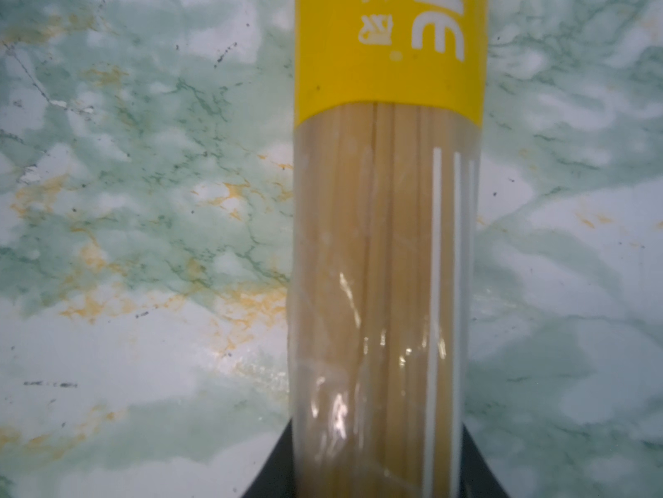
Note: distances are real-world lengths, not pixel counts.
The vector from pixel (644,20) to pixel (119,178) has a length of 240 mm.
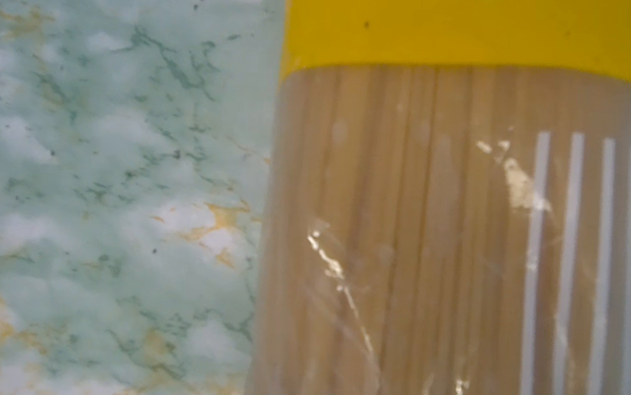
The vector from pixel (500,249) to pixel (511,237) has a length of 3 mm.
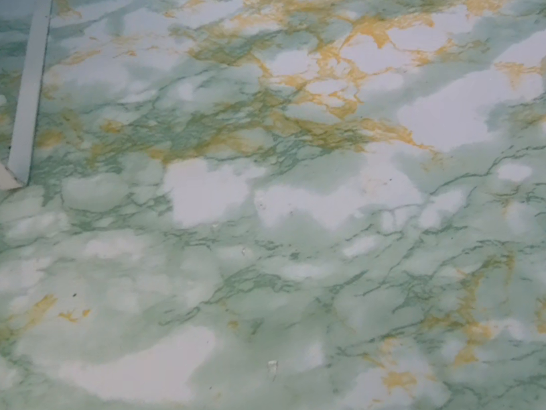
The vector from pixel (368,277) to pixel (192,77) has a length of 168 mm.
